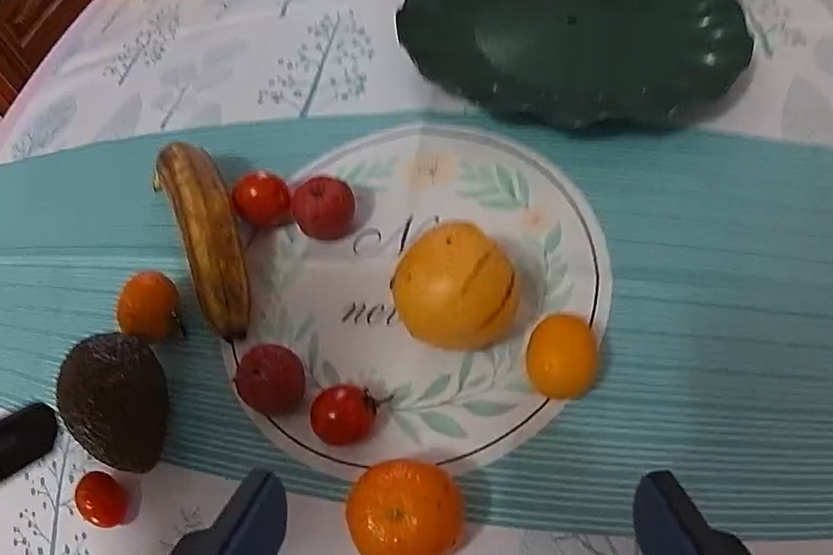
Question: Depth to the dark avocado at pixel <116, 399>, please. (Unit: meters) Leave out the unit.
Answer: 0.212

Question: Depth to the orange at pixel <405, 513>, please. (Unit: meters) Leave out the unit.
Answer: 0.192

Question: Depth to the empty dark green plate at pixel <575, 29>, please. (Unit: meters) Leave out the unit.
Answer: 0.325

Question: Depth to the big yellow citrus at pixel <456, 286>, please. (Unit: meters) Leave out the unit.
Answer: 0.210

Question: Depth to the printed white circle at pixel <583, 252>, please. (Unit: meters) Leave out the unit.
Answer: 0.264

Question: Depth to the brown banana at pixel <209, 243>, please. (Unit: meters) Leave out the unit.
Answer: 0.251

